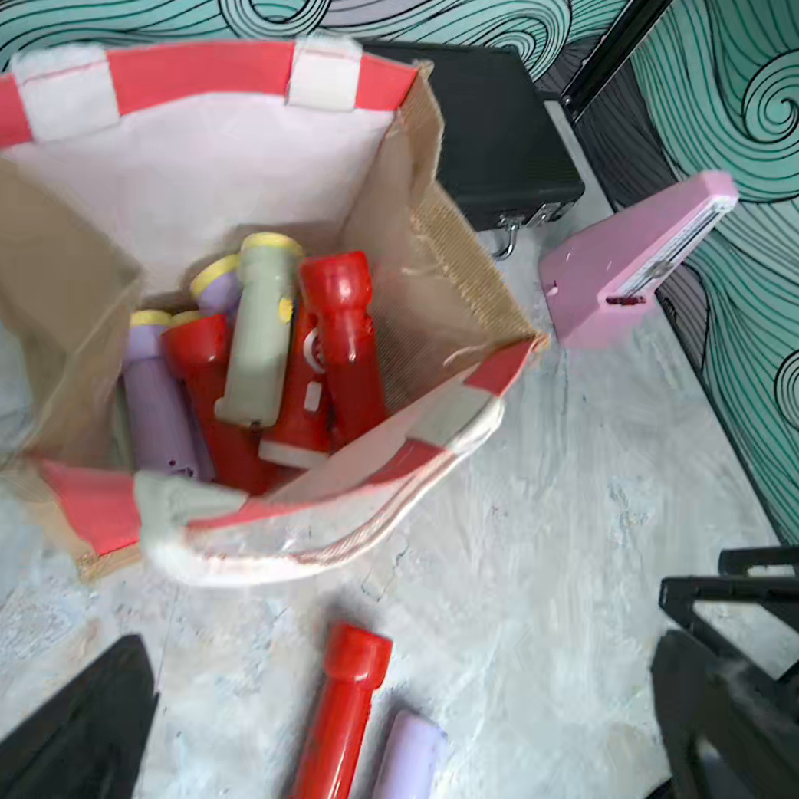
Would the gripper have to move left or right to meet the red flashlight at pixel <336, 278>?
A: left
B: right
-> A
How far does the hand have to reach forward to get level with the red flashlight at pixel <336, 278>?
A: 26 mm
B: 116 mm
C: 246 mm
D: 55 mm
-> C
